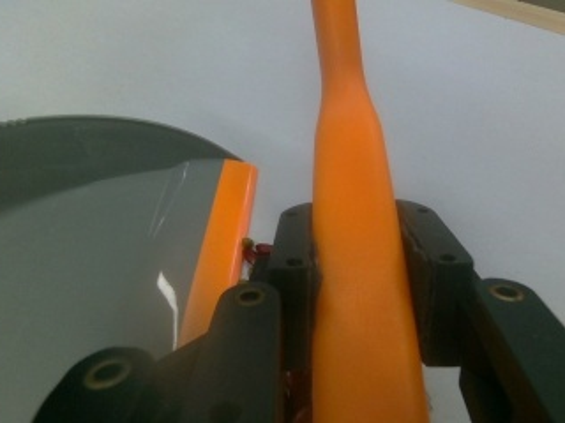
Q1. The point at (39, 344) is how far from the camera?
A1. 14.7cm

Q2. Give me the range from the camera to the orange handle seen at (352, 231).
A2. 9.2cm

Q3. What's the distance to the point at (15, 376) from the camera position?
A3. 14.0cm

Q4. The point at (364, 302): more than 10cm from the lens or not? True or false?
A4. false

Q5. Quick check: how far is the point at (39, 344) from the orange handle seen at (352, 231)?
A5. 12.6cm

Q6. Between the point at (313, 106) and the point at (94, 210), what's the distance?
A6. 13.1cm

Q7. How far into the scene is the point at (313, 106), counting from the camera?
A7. 23.0cm

